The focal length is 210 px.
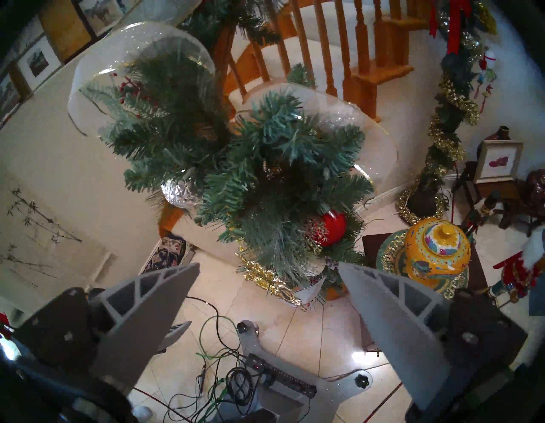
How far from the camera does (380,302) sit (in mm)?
73

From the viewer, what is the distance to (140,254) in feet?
5.182

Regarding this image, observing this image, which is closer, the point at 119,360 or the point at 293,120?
the point at 119,360

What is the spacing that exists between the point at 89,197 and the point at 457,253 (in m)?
1.737

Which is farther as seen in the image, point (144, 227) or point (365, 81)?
point (144, 227)

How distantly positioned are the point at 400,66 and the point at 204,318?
1.763 meters

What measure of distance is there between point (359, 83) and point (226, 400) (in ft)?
5.313

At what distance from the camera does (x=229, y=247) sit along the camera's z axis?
4.921 feet

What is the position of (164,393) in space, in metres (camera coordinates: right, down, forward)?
(-0.670, 1.183, 1.096)

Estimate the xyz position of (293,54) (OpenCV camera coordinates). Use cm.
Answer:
(8.0, -50.5, 62.5)

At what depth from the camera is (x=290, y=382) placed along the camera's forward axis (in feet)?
2.901

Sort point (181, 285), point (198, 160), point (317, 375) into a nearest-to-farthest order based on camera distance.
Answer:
point (181, 285), point (198, 160), point (317, 375)

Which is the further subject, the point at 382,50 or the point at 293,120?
the point at 382,50

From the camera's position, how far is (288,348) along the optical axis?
1.094 meters

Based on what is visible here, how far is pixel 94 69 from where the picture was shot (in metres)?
0.196

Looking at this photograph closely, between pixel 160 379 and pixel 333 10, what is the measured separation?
6.942 ft

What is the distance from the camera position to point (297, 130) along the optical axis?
187mm

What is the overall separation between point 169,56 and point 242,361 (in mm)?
1285

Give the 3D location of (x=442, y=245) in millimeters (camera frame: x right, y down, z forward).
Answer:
(359, 75, 383)

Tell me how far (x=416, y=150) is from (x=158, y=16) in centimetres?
125.8

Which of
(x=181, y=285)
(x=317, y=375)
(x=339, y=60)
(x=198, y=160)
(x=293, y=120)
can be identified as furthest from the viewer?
(x=317, y=375)

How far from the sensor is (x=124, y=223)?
1.416 m

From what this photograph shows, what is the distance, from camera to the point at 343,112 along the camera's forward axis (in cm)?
25.0
